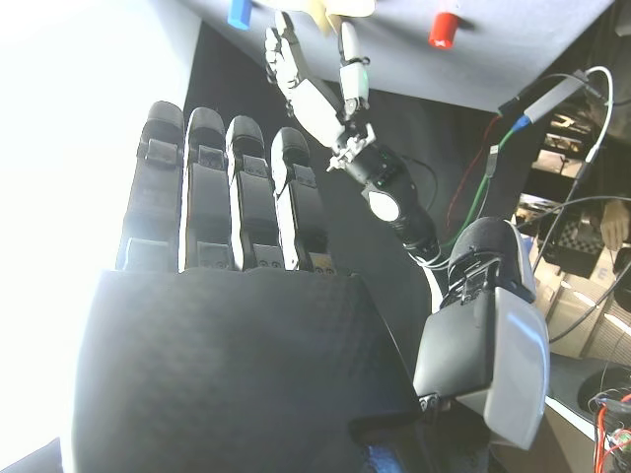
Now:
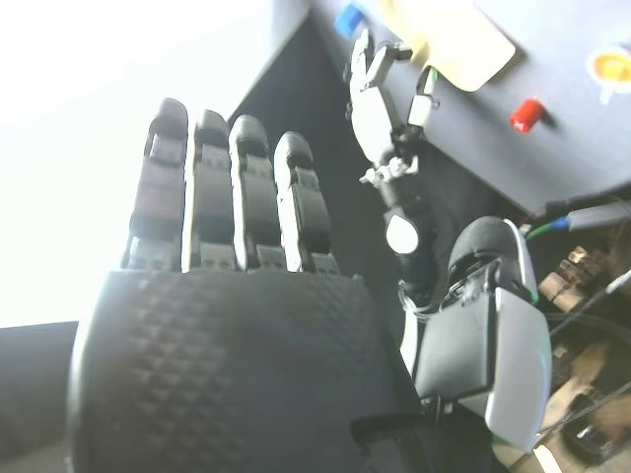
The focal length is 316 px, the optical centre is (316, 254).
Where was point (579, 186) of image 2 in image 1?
[525, 69]
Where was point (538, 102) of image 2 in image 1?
[449, 13]
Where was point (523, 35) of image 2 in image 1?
out of view
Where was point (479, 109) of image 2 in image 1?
[400, 40]
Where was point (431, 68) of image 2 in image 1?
[341, 21]
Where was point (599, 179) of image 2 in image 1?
[541, 55]
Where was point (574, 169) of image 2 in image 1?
[512, 58]
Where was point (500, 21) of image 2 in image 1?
out of view
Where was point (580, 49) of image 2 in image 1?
out of view
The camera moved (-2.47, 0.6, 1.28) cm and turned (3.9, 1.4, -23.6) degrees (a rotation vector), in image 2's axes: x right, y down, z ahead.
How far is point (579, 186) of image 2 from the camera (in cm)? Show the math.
Match in image 1: (525, 69)
Lens distortion: too large to triangulate
Estimated depth ≈ 49.9 cm
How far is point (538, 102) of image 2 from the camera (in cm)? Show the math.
Match in image 1: (449, 13)
Lens distortion: too large to triangulate
Estimated depth ≈ 39.2 cm
